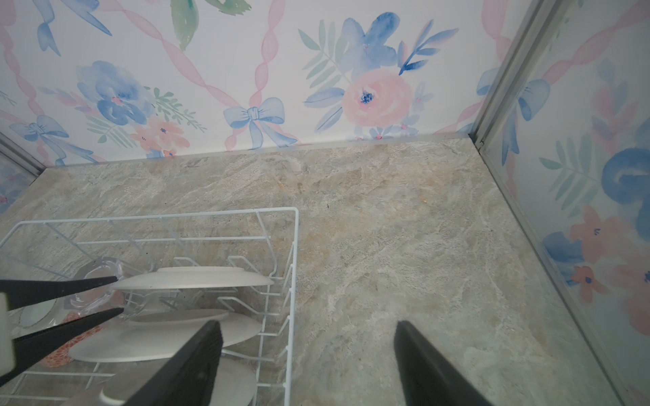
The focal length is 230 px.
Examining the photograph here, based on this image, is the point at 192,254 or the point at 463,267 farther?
the point at 192,254

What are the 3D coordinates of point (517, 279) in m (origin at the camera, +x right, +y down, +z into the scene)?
(0.296, 0.101, 0.319)

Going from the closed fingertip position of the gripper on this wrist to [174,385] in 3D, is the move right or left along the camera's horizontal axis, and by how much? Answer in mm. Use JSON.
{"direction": "left", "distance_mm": 36}

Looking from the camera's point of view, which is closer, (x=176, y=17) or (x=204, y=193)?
(x=176, y=17)

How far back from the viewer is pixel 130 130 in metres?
0.57

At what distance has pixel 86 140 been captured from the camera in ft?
1.96

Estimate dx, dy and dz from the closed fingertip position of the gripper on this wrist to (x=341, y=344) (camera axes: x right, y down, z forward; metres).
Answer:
(0.047, 0.127, 0.209)

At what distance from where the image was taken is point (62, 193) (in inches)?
22.40

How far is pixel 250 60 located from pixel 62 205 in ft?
1.81

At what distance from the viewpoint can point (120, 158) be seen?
0.64m

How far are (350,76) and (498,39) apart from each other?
0.26 meters

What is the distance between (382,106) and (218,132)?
39.2cm

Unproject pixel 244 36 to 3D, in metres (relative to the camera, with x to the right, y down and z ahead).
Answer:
(-0.114, -0.282, 0.412)

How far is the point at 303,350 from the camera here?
305 millimetres

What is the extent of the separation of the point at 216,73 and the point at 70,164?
0.56m

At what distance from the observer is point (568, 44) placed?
1.097ft

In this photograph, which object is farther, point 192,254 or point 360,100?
point 360,100

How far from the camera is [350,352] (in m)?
0.30

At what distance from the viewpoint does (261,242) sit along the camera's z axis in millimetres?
410

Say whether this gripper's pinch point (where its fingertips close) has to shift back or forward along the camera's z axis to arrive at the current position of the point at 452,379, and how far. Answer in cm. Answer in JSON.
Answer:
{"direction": "back", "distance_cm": 3.2}

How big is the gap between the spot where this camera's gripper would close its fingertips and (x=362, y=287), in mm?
269

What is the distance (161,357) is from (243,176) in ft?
1.24

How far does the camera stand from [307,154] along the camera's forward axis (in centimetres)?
53.0

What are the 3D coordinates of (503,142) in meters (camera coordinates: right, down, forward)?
(0.405, -0.117, 0.469)

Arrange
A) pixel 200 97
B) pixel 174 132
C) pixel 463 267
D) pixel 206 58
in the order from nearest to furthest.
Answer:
pixel 463 267 → pixel 206 58 → pixel 200 97 → pixel 174 132

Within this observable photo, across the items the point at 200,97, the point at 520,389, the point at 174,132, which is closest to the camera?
the point at 520,389

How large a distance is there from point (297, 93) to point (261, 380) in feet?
1.55
